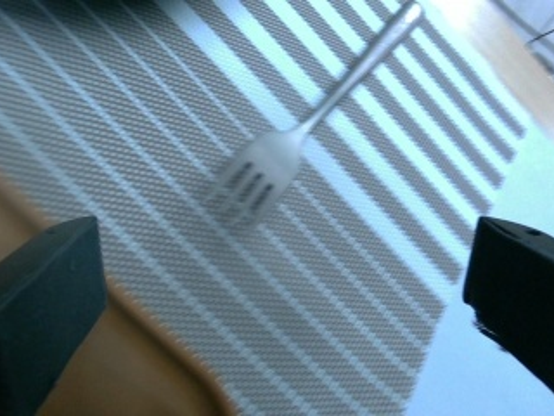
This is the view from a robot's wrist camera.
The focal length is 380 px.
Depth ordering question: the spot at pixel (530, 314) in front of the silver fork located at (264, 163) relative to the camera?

Yes.

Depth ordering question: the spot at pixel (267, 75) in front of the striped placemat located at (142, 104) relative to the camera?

No.

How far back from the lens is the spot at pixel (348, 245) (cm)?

15.7

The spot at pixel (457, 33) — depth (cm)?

22.5

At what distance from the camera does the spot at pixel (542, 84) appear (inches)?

10.0

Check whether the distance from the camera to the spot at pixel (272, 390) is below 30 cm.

Yes.

